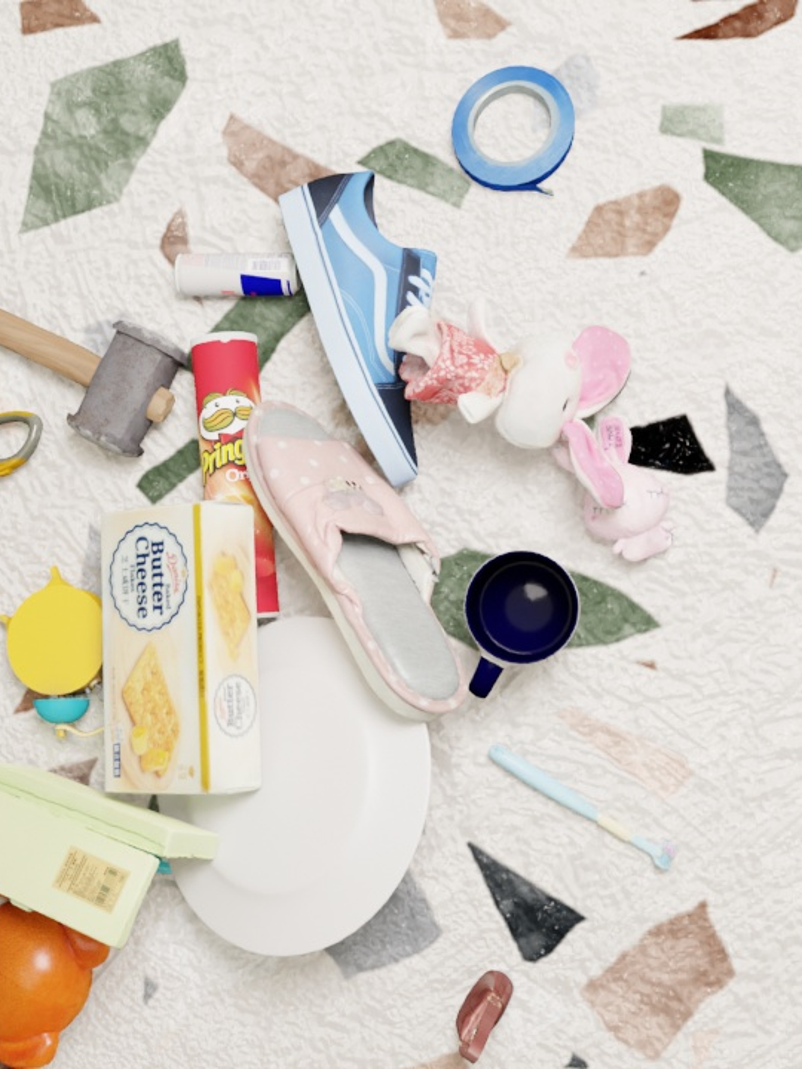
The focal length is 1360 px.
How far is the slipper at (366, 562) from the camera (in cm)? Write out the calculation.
Opposite edges: (270, 401), (455, 709)
Actual size parallel to the image plane ≈ 25.5 cm
Size in pixels = √((455 - 270)² + (709 - 401)²) = 359 px
Depth = focal length · actual size / size in pixels = 1360 · 25.5 / 359 = 96.6 cm
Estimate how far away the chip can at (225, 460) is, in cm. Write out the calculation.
Opposite edges: (233, 332), (259, 617)
Actual size parallel to the image plane ≈ 21.7 cm
Size in pixels = √((259 - 233)² + (617 - 332)²) = 286 px
Depth = focal length · actual size / size in pixels = 1360 · 21.7 / 286 = 103.2 cm
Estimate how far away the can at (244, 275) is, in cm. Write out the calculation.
Opposite edges: (173, 275), (298, 275)
Actual size parallel to the image plane ≈ 9.6 cm
Size in pixels = 298 - 173 = 125 px
Depth = focal length · actual size / size in pixels = 1360 · 9.6 / 125 = 104.4 cm
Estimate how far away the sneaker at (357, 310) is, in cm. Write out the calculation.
Opposite edges: (313, 180), (413, 480)
Actual size parallel to the image plane ≈ 23.4 cm
Size in pixels = √((413 - 313)² + (480 - 180)²) = 316 px
Depth = focal length · actual size / size in pixels = 1360 · 23.4 / 316 = 100.7 cm
